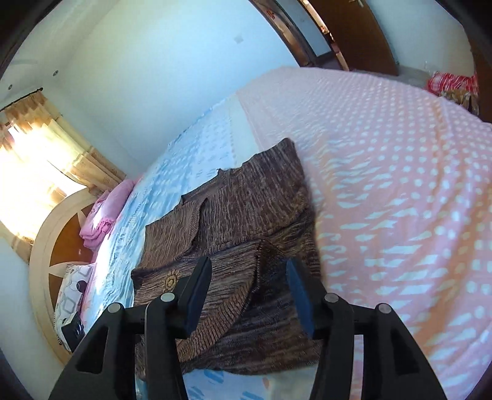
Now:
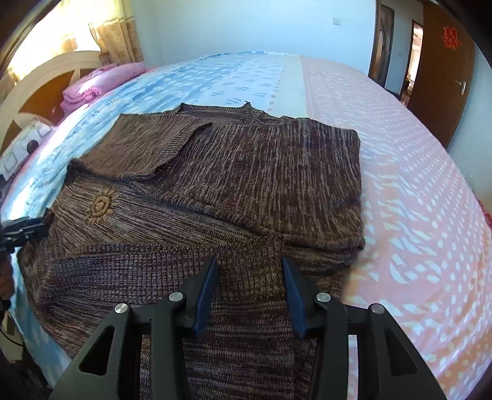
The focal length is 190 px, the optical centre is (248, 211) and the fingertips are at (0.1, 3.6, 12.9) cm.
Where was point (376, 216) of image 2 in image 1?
[319, 182]
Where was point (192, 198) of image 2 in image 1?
[218, 244]
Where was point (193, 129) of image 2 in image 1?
[198, 208]
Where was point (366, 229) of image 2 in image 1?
[314, 194]
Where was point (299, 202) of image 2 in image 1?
[270, 209]
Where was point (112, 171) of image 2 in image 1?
[166, 261]
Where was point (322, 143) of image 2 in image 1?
[269, 164]
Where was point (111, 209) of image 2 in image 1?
[179, 279]
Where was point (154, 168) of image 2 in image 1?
[191, 243]
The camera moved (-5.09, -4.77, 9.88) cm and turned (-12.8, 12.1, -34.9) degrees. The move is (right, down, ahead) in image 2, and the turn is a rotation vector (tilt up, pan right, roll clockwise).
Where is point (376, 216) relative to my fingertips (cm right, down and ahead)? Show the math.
Same point in image 1: (319, 182)
Lens distortion: too large to triangulate
Depth by eye ≈ 14.5 cm
Right of the camera ≈ 11.8 cm
Down from the camera ≈ 0.5 cm
From the fingertips = (right, down, depth) − fingertips = (11.8, 0.5, 14.5) − (0.1, 3.6, 12.9) = (11.7, -3.1, 1.6) cm
Between the fingers? no
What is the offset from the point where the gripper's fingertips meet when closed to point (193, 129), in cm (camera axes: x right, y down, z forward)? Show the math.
Same point in image 1: (198, 208)
Lens distortion: too large to triangulate
Depth by eye ≈ 22.8 cm
Right of the camera ≈ -7.2 cm
Down from the camera ≈ -10.9 cm
From the fingertips = (right, down, depth) − fingertips = (-7.2, -10.9, 22.8) − (0.1, 3.6, 12.9) = (-7.3, -14.5, 9.9) cm
Between the fingers? no
